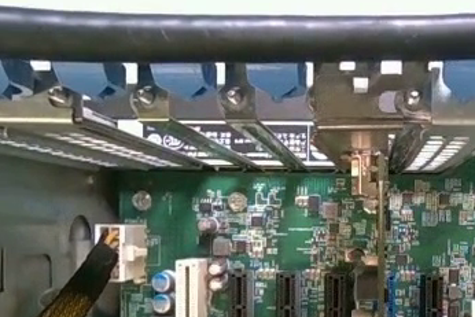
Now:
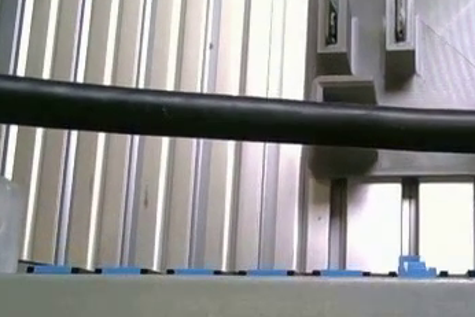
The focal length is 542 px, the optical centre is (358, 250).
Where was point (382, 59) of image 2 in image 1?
out of view
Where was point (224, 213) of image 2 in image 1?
hidden
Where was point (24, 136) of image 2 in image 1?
out of view
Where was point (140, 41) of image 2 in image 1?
out of view
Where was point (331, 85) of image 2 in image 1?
out of view
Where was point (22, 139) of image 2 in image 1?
out of view
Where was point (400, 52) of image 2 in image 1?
out of view
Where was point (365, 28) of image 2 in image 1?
out of view
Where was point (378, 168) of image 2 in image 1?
out of view
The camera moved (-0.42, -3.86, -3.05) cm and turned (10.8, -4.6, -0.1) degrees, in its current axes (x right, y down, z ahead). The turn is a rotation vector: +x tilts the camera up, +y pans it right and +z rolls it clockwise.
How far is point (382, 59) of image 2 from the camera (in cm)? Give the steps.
Match in image 1: out of view, so can't triangulate
Depth by eye ≈ 30.0 cm
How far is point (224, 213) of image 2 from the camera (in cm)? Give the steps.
Match in image 1: hidden, so can't triangulate
Depth by eye ≈ 30.2 cm
